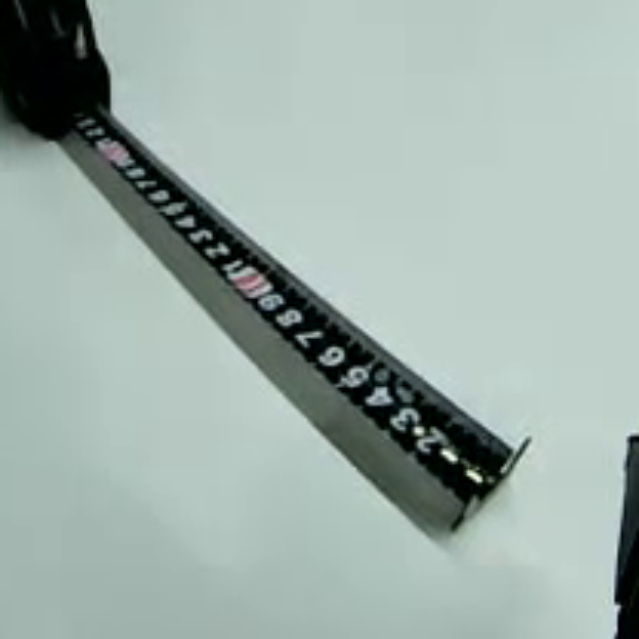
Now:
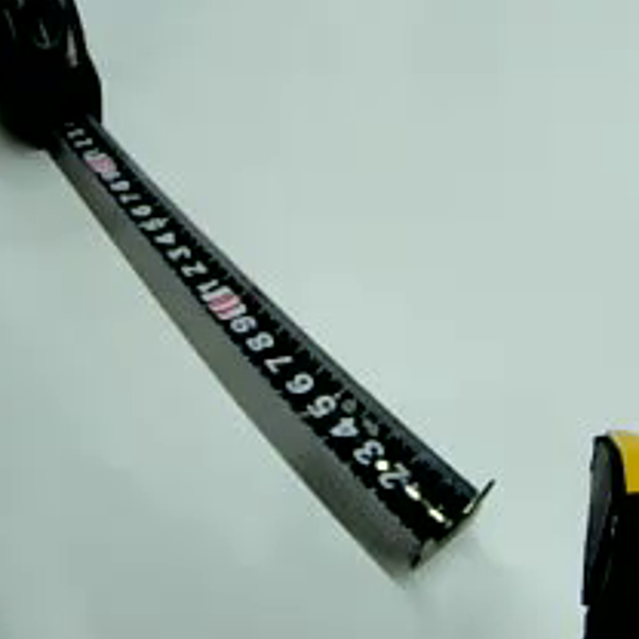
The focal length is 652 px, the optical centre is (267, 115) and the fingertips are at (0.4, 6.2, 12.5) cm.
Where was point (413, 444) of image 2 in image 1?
[447, 409]
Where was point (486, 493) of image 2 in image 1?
[523, 451]
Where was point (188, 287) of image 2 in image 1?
[213, 267]
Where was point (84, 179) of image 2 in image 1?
[97, 167]
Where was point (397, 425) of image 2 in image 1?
[431, 392]
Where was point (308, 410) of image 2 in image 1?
[342, 381]
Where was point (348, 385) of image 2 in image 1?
[380, 356]
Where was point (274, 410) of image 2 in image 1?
[307, 381]
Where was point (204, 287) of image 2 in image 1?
[228, 267]
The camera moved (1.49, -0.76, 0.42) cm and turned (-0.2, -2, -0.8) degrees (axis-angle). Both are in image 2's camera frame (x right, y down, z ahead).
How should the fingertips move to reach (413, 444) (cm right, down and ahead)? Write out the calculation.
Match in image 1: (447, 409)
Lens distortion: noticeable, but triangulation still works here
Without the rotation = (447, 409) rotated by (0.2, 2, 0.8) degrees = (467, 412)
Disparity in x = 467 - 413 = 54 px
Pixels from centre = 467 - 267 = 200 px
Depth = (focal length * move right - pixels from centre * move ahead) / disparity = (652 * 1.49 - 200 * 0.42) / 54 = (971.48 - 84) / 54 = 887.48 / 54 = 16.4 cm
Right of the camera ~ 4.1 cm
Down from the camera ~ 9.3 cm
From the fingertips = (right, down, depth) - fingertips = (4.1, 9.3, 16.4) - (0.4, 6.2, 12.5) = (3.7, 3.1, 3.9) cm
Would the fingertips close on that exact spot? no
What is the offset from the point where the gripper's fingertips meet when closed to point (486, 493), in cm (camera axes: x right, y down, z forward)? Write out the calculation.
Match in image 1: (523, 451)
Lens distortion: too large to triangulate
Depth ~ 14.1 cm
Right of the camera ~ 5.7 cm
Down from the camera ~ 9.7 cm
From the fingertips = (right, down, depth) - fingertips = (5.7, 9.7, 14.1) - (0.4, 6.2, 12.5) = (5.3, 3.5, 1.6) cm
Would the fingertips close on that exact spot? no
